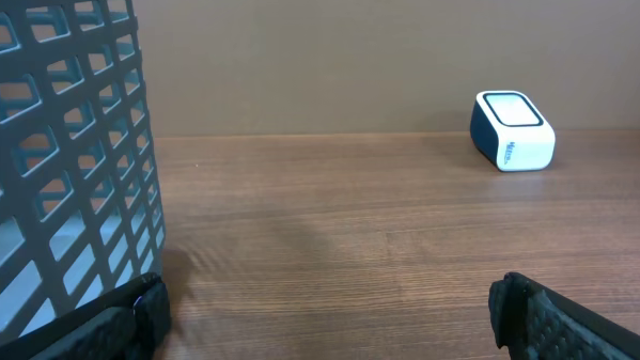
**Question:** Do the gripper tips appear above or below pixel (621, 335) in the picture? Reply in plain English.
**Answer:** The gripper tips appear above pixel (621, 335) in the picture.

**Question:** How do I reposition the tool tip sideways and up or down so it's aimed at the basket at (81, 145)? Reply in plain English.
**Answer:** I'd say 130 mm left and 5 mm up.

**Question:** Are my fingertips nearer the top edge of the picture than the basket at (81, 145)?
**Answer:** No.

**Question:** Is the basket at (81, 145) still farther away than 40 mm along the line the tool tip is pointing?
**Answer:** yes

